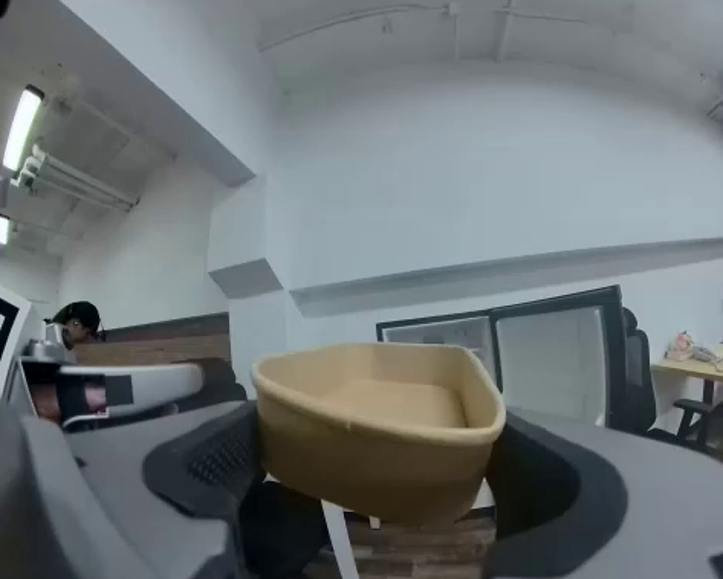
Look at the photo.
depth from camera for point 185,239 1.6 m
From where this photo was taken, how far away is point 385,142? 1.2 m
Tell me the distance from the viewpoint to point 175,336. 1.6 m
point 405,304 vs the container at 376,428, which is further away point 405,304
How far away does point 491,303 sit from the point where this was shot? 1.1 m
